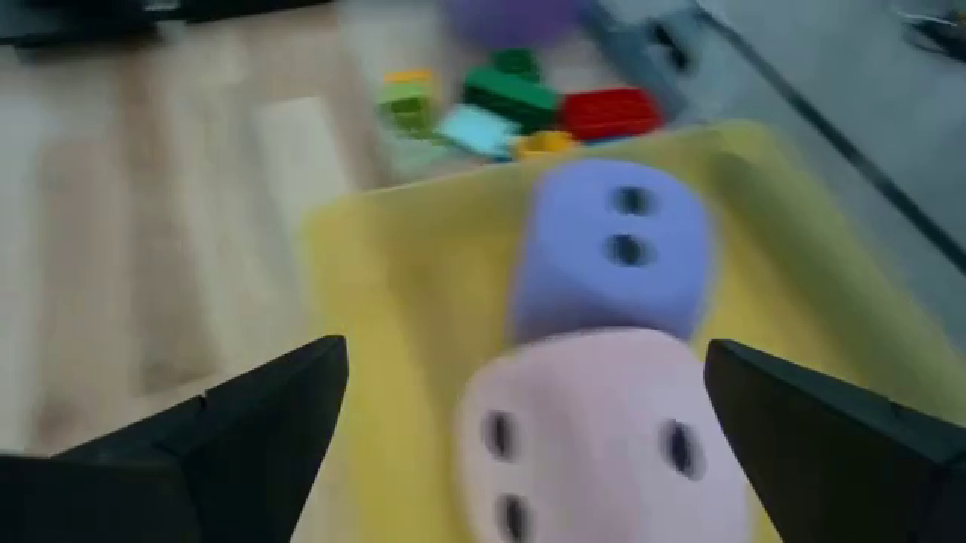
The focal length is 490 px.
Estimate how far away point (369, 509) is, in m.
0.220
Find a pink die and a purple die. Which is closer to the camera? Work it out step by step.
Pink die: at (598, 465), depth ≈ 14.9 cm
Purple die: at (615, 264), depth ≈ 19.8 cm
Depths: 14.9 < 19.8
Closer to the camera: pink die
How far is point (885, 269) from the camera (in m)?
0.244
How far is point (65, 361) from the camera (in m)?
0.241
